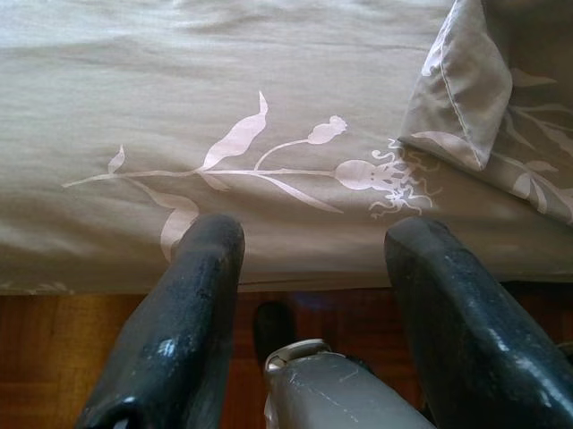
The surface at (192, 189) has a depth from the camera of twenty-six centimetres.
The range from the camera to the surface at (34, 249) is twenty-seven centimetres.
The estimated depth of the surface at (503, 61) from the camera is twenty-one centimetres.
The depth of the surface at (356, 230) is twenty-six centimetres.
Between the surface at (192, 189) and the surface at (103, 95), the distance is ten centimetres.
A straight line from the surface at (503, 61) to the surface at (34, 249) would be thirty-four centimetres long.
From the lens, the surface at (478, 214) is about twenty-six centimetres away.
